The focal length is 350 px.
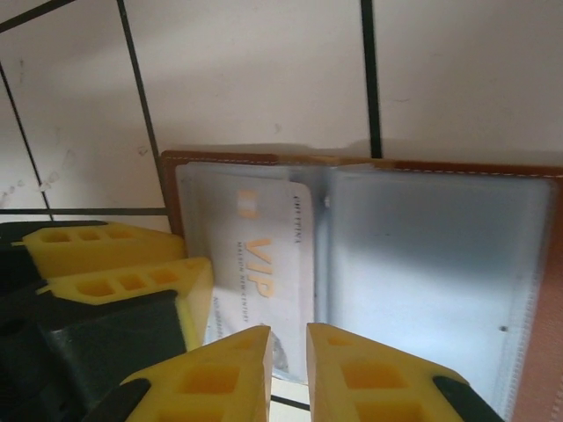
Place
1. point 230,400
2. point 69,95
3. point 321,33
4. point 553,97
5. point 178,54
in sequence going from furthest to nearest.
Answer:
point 69,95, point 178,54, point 321,33, point 553,97, point 230,400

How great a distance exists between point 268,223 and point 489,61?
3.39 inches

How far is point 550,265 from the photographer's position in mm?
100

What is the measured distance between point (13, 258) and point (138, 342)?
0.178ft

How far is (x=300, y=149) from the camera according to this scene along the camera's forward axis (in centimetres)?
12.8

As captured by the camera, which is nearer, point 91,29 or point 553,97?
point 553,97

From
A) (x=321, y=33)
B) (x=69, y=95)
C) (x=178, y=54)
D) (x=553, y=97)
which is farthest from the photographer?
(x=69, y=95)

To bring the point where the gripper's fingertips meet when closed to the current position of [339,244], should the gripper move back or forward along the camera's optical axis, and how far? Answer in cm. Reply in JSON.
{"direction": "forward", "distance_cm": 3.0}

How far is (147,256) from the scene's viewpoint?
0.15 meters

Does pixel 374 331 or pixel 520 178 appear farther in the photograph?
pixel 374 331

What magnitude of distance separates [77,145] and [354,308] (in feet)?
0.53

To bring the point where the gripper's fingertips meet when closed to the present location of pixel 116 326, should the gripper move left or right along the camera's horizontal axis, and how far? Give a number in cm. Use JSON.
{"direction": "left", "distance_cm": 4.9}

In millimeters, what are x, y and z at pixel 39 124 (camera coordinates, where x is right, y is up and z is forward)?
(-134, 50, 190)

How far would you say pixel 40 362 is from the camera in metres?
0.09

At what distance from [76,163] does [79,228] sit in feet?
0.20

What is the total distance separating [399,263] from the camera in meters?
0.12

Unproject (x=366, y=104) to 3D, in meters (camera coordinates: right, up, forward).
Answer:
(0.028, 0.036, 0.113)

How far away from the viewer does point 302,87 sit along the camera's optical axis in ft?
0.40

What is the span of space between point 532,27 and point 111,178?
179mm

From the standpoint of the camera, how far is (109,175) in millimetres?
178

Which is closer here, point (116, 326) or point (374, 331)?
point (116, 326)

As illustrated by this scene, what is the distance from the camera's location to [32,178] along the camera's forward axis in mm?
209

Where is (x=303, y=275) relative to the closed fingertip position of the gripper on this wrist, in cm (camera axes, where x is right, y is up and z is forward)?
(0.7, 1.1, 4.1)

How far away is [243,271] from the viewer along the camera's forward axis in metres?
0.14

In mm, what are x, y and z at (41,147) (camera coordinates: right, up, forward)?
(-136, 38, 196)

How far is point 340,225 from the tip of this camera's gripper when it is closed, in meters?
0.04

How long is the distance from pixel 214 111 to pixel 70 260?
0.260 feet
